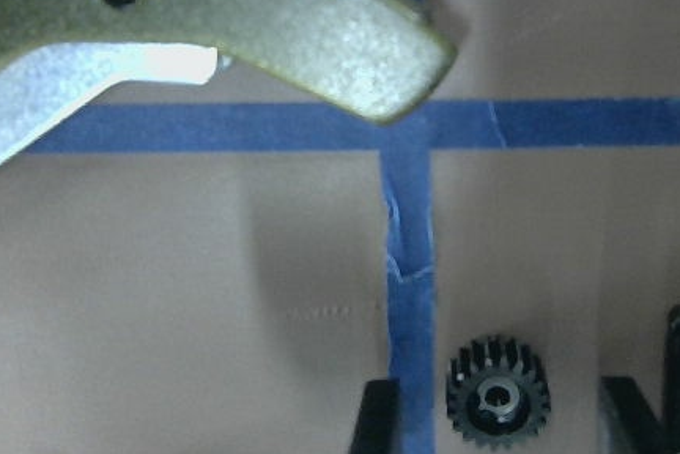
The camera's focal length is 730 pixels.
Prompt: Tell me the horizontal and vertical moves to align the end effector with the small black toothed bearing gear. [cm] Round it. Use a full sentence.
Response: The sideways and vertical offset from the gripper's axis to the small black toothed bearing gear is 0 centimeters to the left and 1 centimeter up.

